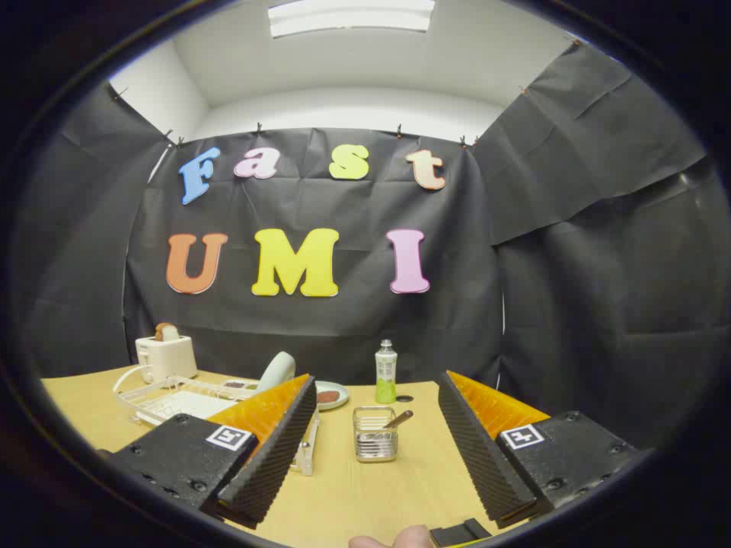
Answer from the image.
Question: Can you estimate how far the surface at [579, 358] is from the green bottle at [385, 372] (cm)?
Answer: 60.4

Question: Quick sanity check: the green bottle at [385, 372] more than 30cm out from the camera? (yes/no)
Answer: Yes

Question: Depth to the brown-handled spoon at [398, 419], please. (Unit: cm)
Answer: 30.4

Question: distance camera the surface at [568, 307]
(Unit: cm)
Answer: 57.0

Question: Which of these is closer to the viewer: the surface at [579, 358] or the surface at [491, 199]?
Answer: surface at [579, 358]

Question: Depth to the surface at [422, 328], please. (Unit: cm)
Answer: 91.8

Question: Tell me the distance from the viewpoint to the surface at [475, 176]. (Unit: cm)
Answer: 110.0

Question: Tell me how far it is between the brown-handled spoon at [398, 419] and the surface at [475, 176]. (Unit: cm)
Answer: 127.4

